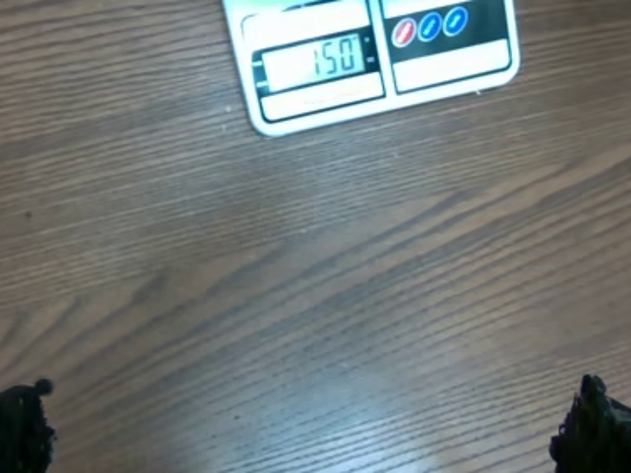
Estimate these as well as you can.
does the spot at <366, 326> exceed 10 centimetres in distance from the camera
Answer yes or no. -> Yes.
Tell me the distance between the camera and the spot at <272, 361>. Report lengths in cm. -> 32.2 centimetres, roughly.
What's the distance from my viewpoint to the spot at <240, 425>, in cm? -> About 32.5 centimetres from the camera.
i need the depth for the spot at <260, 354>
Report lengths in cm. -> The camera is 32.1 centimetres from the spot at <260, 354>.
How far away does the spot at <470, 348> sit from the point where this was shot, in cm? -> I'd say 33.3 centimetres.
